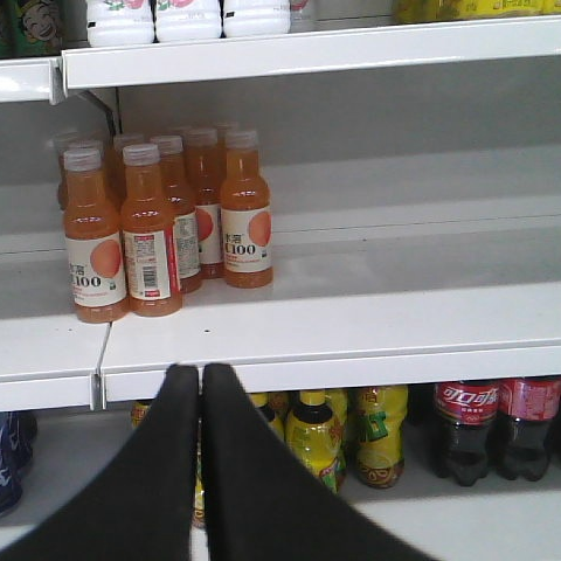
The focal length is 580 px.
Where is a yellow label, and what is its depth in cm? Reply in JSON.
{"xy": [381, 403], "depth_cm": 75.3}
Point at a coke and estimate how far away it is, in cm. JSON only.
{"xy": [464, 403], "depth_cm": 74.9}
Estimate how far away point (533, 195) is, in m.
0.869
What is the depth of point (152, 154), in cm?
63.3
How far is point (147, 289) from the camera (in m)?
0.670
